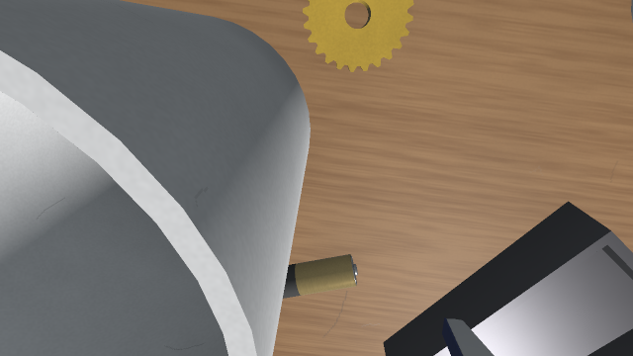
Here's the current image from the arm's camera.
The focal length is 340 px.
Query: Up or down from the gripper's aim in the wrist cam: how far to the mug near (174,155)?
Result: up 0.090 m
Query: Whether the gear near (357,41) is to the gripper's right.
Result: yes
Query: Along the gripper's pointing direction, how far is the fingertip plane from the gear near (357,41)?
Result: ~0.030 m
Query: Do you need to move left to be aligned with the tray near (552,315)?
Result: no
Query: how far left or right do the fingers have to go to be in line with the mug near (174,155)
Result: left 0.006 m
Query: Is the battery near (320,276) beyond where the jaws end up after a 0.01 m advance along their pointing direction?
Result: yes
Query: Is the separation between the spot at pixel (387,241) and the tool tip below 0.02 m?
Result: no
